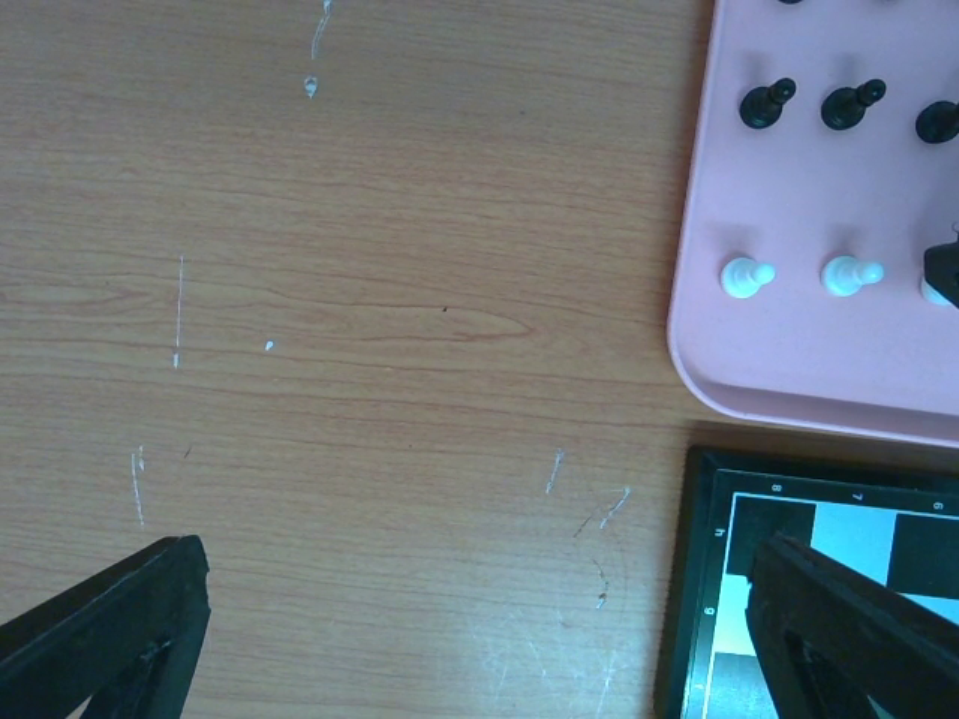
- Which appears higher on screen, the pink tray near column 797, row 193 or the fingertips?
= the pink tray near column 797, row 193
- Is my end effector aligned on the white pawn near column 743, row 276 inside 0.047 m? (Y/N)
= N
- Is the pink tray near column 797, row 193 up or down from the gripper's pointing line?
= up
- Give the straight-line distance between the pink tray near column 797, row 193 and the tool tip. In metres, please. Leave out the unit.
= 0.214
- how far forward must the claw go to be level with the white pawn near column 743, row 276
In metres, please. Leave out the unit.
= 0.149
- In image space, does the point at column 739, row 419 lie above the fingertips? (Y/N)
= Y
